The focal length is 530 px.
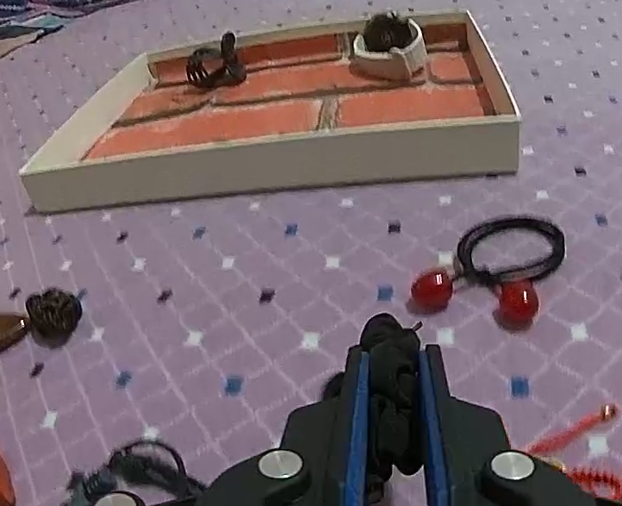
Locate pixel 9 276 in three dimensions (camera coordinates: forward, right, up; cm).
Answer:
(29.7, -19.1, -1.6)

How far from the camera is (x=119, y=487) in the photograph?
173 millimetres

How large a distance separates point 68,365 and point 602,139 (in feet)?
1.097

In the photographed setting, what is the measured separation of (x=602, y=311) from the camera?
19.2 centimetres

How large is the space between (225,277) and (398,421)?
16.6 cm

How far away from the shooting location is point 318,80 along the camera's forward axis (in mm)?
444

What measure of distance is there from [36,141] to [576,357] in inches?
19.79

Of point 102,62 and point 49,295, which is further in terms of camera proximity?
point 102,62

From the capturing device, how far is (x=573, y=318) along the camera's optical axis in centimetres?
19.4

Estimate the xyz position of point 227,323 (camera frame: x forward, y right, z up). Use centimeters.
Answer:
(23.2, -3.7, -3.1)

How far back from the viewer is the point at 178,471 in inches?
6.73

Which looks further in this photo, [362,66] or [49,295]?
[362,66]

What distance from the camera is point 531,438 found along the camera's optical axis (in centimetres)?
15.8

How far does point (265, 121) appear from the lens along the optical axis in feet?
1.293

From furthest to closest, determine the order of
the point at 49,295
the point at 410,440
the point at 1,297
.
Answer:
the point at 1,297 > the point at 49,295 > the point at 410,440

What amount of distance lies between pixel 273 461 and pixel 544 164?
271 millimetres

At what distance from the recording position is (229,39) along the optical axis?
46.0 centimetres

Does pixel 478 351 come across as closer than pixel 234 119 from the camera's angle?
Yes

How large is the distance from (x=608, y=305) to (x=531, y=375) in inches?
1.99

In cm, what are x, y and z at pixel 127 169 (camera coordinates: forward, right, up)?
(31.9, -11.7, 5.1)

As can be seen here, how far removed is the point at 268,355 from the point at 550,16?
502 millimetres

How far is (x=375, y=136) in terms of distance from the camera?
0.284 meters

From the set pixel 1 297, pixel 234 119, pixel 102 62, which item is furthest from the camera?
pixel 102 62
